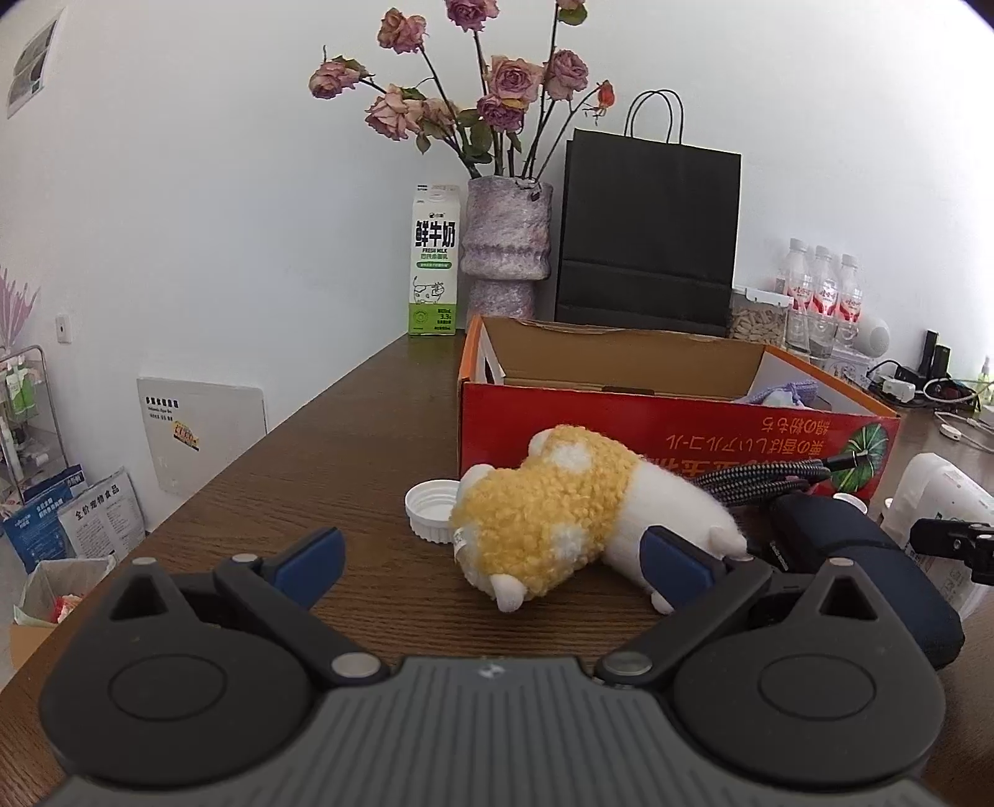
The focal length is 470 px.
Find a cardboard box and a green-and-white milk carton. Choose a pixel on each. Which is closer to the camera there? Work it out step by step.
Cardboard box: at (671, 421), depth ≈ 25.5 cm
Green-and-white milk carton: at (436, 203), depth ≈ 63.9 cm
Comparison: 25.5 < 63.9
Closer: cardboard box
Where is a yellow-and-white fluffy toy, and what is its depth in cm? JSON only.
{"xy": [584, 500], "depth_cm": 19.4}
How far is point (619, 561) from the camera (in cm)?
19.9
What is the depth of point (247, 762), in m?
0.036
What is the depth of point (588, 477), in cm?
20.2
